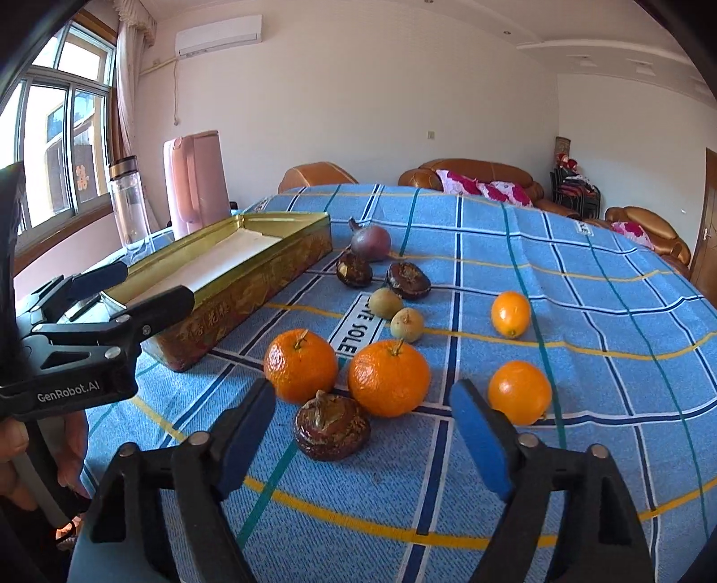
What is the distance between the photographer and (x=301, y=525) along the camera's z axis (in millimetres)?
97

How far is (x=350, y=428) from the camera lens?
4.98 inches

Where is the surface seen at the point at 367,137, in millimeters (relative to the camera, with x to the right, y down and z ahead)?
(59, -1678, 2319)

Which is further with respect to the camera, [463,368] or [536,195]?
[536,195]

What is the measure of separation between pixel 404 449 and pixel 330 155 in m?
2.68

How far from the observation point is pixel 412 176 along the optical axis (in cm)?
243.1

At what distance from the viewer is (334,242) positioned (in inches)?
16.18

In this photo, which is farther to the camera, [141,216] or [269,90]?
[269,90]

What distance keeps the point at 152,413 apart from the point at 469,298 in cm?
29.6

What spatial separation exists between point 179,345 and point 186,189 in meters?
0.34

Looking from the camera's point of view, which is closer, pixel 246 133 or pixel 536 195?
pixel 246 133

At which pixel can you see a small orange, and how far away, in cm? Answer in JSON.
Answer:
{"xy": [520, 393], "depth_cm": 12.8}

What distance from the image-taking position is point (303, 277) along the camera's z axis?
1.044 ft

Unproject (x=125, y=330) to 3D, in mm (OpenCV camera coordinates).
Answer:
(-100, 9, 84)

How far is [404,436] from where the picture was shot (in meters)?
0.14

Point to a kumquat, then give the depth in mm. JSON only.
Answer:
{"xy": [510, 313], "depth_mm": 198}

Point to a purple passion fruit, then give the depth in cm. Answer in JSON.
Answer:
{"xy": [370, 242], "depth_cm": 32.2}

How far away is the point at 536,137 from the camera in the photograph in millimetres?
2784

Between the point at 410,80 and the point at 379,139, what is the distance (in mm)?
795

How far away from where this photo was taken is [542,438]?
0.12 meters
